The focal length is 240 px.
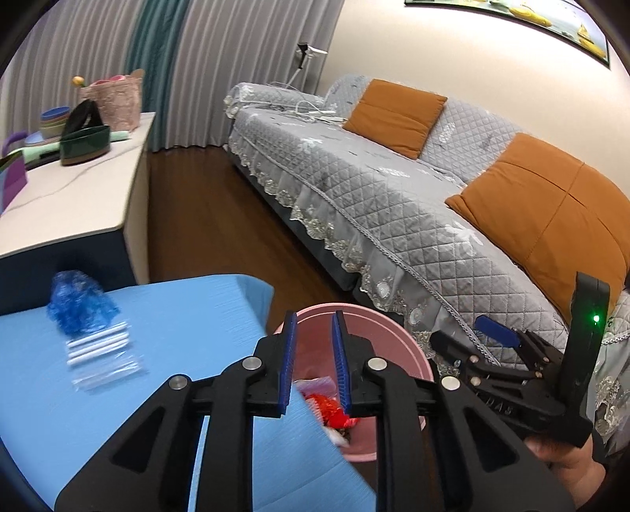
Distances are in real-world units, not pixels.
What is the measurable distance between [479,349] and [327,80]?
2.236m

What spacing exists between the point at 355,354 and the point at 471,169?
3.721 ft

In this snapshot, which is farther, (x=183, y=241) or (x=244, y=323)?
(x=183, y=241)

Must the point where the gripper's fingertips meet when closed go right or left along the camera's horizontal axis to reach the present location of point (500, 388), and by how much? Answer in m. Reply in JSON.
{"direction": "right", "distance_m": 0.117}

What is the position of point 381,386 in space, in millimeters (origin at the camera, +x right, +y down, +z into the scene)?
(22, 42, 69)

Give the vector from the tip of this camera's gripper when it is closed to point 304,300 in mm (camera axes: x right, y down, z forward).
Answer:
(-34, 102, 620)

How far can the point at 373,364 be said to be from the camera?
0.250ft

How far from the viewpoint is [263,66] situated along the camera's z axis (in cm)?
155.6

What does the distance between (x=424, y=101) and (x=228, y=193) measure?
1.122 m

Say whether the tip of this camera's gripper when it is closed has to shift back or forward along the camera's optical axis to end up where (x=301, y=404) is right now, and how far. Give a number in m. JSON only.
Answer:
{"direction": "forward", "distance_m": 0.081}

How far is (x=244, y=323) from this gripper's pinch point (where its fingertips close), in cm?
17.0

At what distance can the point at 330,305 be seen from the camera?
1.231ft

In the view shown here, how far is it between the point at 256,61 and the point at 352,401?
2.253 m

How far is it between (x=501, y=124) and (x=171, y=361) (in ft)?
4.402

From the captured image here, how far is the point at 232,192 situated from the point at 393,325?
3.678 feet

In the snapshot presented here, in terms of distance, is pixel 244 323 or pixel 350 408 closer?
pixel 350 408

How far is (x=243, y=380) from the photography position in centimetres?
6.8

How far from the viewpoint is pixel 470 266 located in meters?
0.400

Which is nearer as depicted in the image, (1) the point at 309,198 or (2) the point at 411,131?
(1) the point at 309,198

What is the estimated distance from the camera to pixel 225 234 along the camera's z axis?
0.913 m

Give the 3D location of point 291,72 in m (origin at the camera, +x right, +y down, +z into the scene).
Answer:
(-0.212, -1.613, 1.662)

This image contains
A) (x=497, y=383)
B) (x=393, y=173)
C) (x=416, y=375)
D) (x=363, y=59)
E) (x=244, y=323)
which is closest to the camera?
(x=497, y=383)

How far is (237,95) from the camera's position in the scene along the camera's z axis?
48.88 inches

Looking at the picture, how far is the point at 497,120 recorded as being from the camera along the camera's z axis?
2.451 ft

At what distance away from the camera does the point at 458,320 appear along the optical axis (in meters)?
0.427

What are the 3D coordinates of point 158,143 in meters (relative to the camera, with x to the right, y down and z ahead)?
(-1.249, -0.897, 1.474)

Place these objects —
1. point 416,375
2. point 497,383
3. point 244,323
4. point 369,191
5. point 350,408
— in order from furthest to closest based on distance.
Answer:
point 369,191, point 416,375, point 244,323, point 497,383, point 350,408
